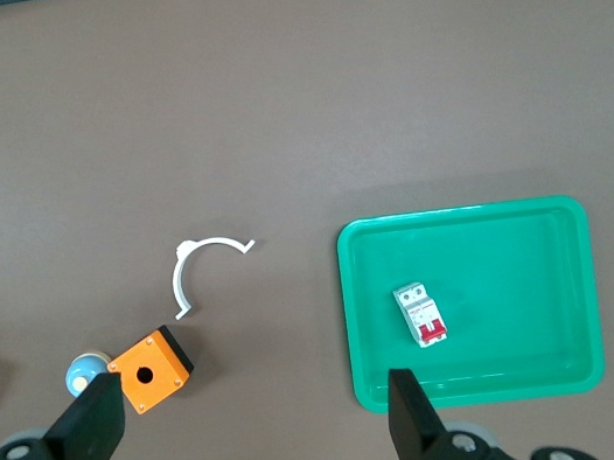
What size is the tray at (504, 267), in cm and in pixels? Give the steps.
True size ~ 33.0 cm
Edges: (345, 320), (595, 290)
Apparent size = sqrt((595 - 345)**2 + (320 - 290)**2) = 252 px
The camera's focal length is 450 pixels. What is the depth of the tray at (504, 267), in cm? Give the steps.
Depth = focal length * true size / apparent size = 450 * 33.0 / 252 = 58.9 cm
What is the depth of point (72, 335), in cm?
64.6
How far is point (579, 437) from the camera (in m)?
0.617
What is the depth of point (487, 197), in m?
0.620
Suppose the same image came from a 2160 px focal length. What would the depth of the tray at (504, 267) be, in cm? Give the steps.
Depth = focal length * true size / apparent size = 2160 * 33.0 / 252 = 282.9 cm
